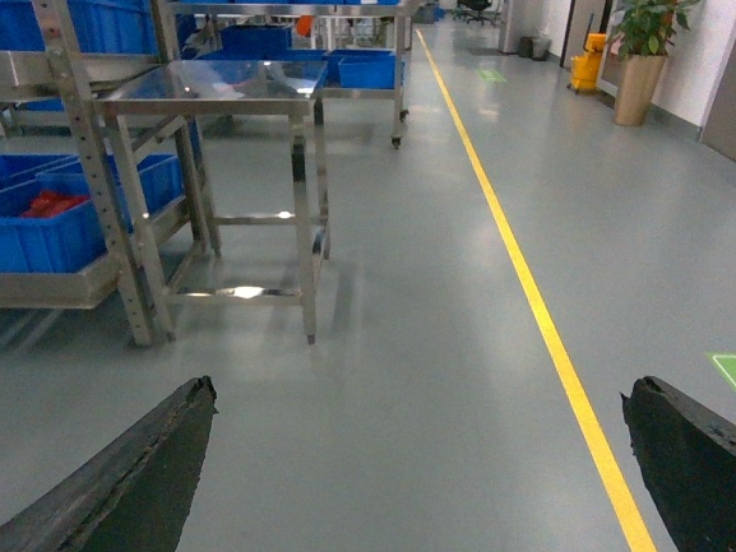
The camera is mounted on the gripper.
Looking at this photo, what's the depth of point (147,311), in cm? Estimated at 160.3 cm.
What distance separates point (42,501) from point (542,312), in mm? Roughly 1892 mm.
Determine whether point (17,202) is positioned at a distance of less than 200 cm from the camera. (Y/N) Y
